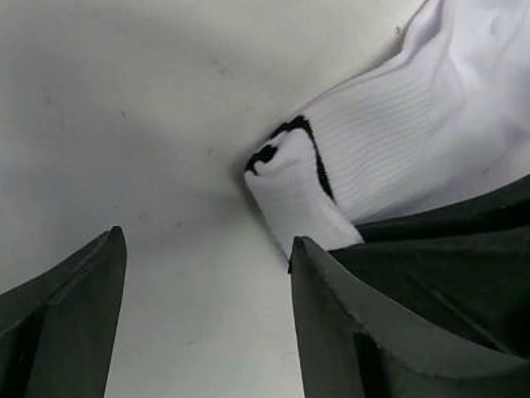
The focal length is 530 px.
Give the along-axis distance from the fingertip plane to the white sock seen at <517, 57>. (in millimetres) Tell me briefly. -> Something like 118 mm.
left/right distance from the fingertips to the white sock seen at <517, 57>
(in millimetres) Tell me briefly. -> Approximately 137 mm right.
